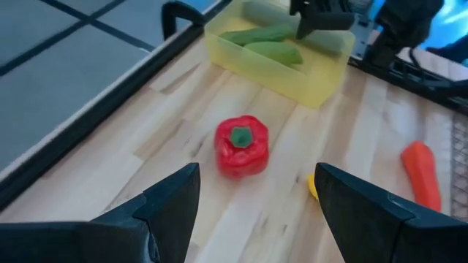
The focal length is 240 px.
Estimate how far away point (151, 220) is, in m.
0.060
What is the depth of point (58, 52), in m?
1.608
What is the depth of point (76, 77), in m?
1.519
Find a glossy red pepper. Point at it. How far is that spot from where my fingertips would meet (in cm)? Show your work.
Where the fingertips would meet: at (258, 175), depth: about 11.0 cm
Glossy red pepper: at (241, 146), depth: about 29.1 cm
Forward = object depth - fingertip depth = 29.1 - 11.0 = 18.1 cm
Right of the fingertips: about -0.4 cm
Down from the fingertips: about -0.4 cm
Total distance = sqrt(forward^2 + right^2 + down^2) = sqrt(18.1^2 + (-0.4)^2 + (-0.4)^2) = 18.1 cm
